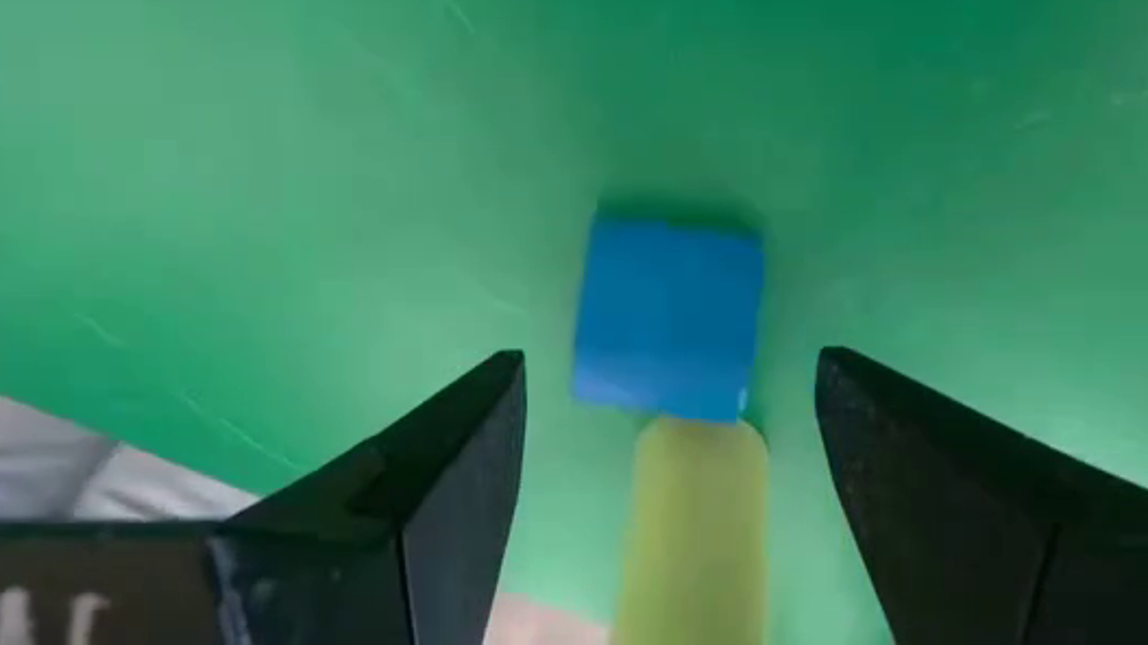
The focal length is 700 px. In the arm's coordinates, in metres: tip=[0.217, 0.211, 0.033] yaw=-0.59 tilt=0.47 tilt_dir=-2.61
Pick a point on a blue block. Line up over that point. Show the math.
Blue block: pixel (667, 317)
Where the gripper would land: (678, 319)
Offset right in the picture ≈ -0.002 m
Offset up in the picture ≈ 0.000 m
Picture right, in the arm's axes = (cos(yaw), sin(yaw)) = (cos(-0.59), sin(-0.59)) = (0.831, -0.556)
Picture up, in the arm's axes = (-sin(yaw), cos(yaw)) = (0.556, 0.831)
Move = offset right · picture right + offset up · picture up = -0.002 · (0.831, -0.556) + 0.000 · (0.556, 0.831) = (-0.002, 0.001) m
New position = tip + move = (0.217, 0.211) + (-0.002, 0.001) = (0.215, 0.212) m
Length of the move = √((-0.002)² + 0.001²) = 0.002 m
Lined up to begin with (within 0.02 m)? 0.002 < 0.02, so yes
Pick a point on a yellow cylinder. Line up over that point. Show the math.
Yellow cylinder: pixel (695, 513)
Where the gripper would land: (678, 319)
Offset right in the picture ≈ 0.009 m
Offset up in the picture ≈ -0.036 m
Picture right, in the arm's axes = (cos(yaw), sin(yaw)) = (cos(-0.59), sin(-0.59)) = (0.831, -0.556)
Picture up, in the arm's axes = (-sin(yaw), cos(yaw)) = (0.556, 0.831)
Move = offset right · picture right + offset up · picture up = 0.009 · (0.831, -0.556) + (-0.036) · (0.556, 0.831) = (-0.013, -0.035) m
New position = tip + move = (0.217, 0.211) + (-0.013, -0.035) = (0.204, 0.176) m
Length of the move = √((-0.013)² + (-0.035)²) = 0.037 m
Lined up to begin with (within 0.02 m)? 0.037 ≥ 0.02, so no
